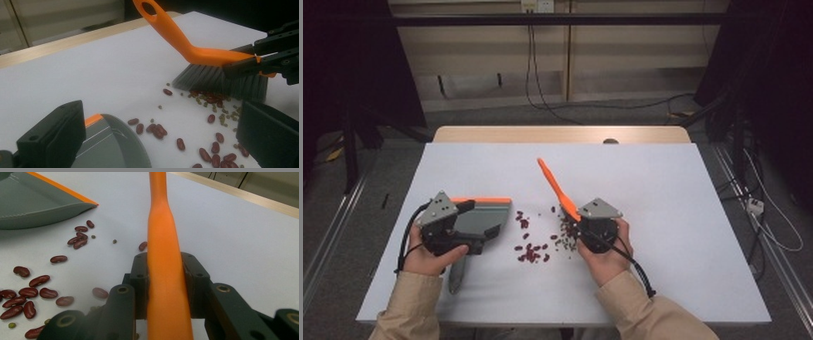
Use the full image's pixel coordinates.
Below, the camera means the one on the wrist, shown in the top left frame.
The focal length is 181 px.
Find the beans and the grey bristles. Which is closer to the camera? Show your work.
Beans: pixel (216, 159), depth: about 19.7 cm
Grey bristles: pixel (219, 81), depth: about 28.0 cm
Compare the depths: 19.7 < 28.0
Closer: beans
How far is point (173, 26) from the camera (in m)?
0.22
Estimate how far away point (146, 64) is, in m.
0.35
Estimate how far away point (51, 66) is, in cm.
32.7
